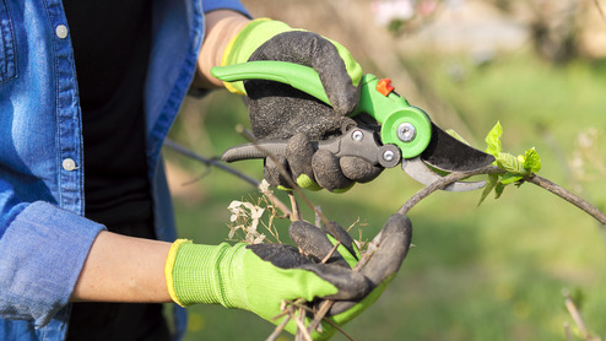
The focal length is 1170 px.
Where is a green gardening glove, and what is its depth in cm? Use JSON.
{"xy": [288, 274], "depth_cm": 74.7}
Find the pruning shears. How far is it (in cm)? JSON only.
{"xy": [362, 140], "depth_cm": 88.5}
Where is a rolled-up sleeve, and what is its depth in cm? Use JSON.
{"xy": [36, 264], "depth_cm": 78.0}
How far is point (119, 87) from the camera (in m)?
0.959
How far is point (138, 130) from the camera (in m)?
0.981
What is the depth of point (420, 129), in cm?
87.1
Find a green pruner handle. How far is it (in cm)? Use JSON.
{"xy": [369, 101], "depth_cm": 90.2}
